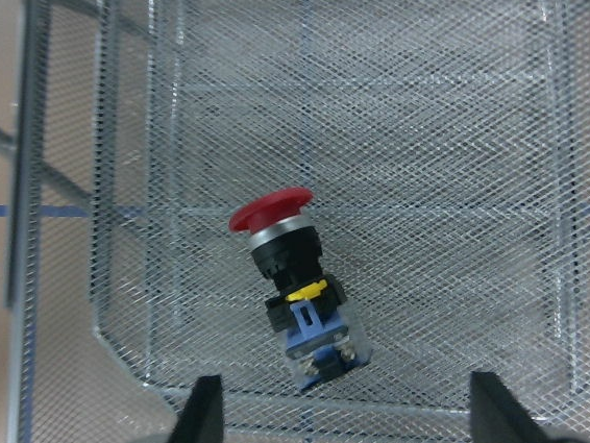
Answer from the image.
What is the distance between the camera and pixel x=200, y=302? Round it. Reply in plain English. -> Somewhere near 0.34 m.
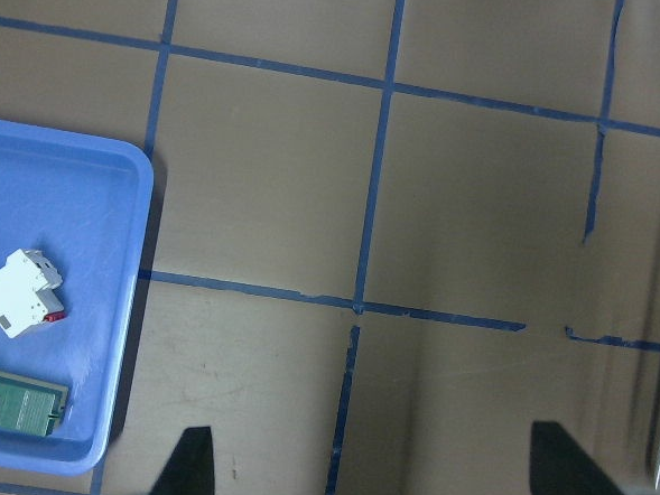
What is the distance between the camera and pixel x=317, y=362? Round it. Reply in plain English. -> Somewhere near 0.55 m.
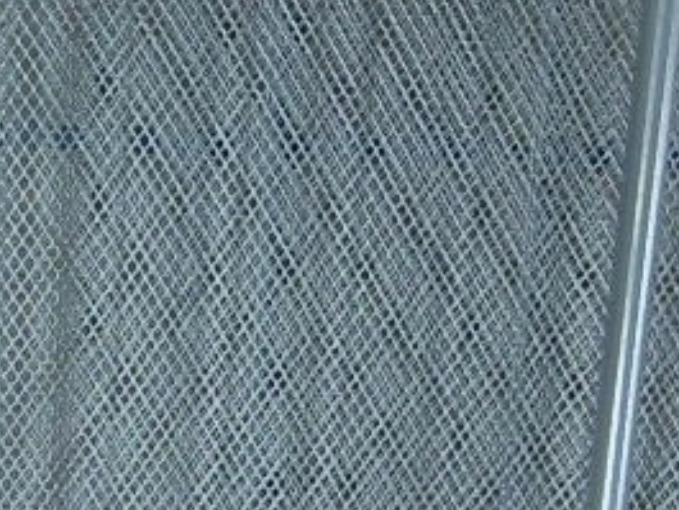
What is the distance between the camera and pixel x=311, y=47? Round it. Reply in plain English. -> Somewhere near 0.41 m.
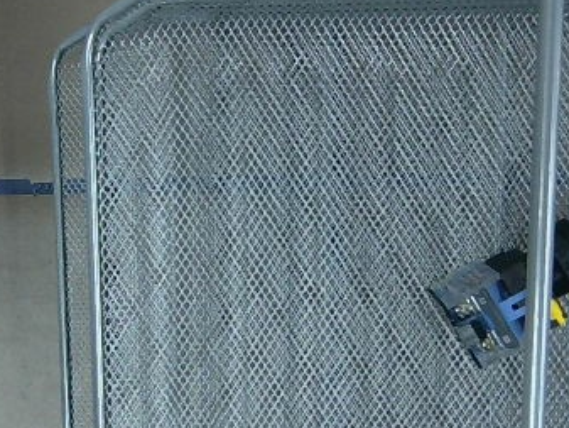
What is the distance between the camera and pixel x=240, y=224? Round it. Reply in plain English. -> Somewhere near 0.46 m.
